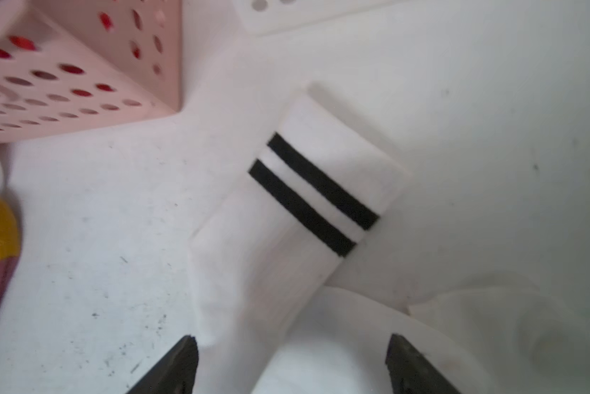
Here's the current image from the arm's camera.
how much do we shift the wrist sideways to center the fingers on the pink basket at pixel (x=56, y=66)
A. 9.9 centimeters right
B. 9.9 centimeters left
B
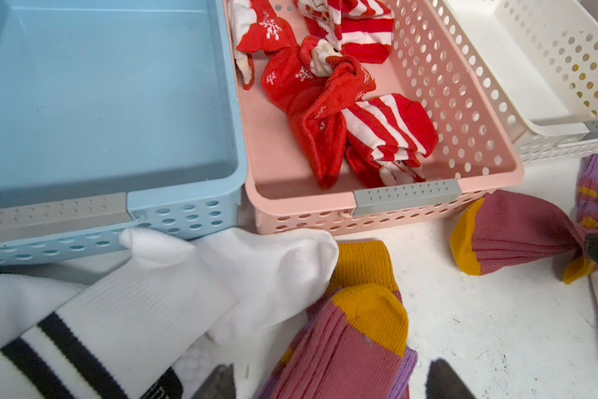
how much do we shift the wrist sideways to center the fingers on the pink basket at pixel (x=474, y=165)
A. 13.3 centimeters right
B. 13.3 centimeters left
A
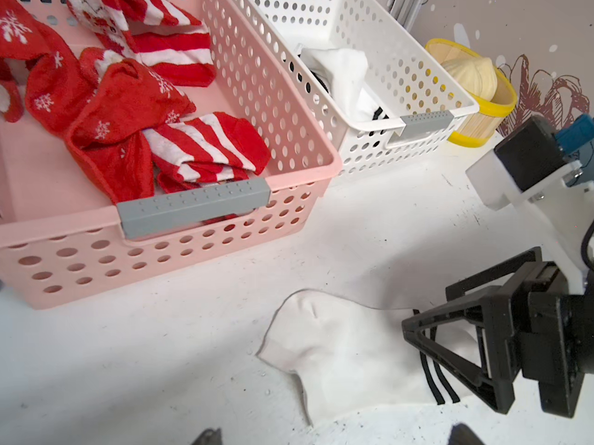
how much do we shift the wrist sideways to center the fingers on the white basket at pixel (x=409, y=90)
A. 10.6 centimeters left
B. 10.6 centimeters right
B
